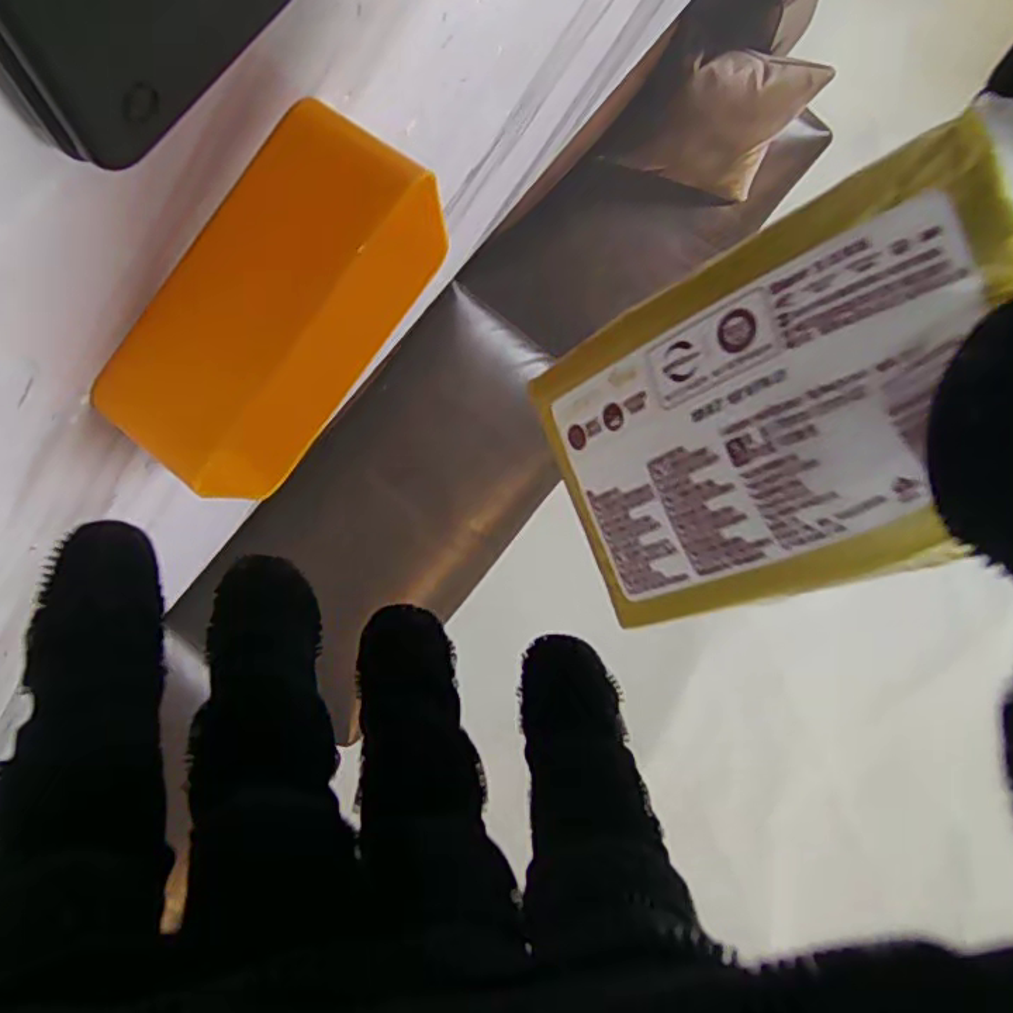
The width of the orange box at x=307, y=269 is 15.4cm.
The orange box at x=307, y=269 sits 30.1cm from the camera.
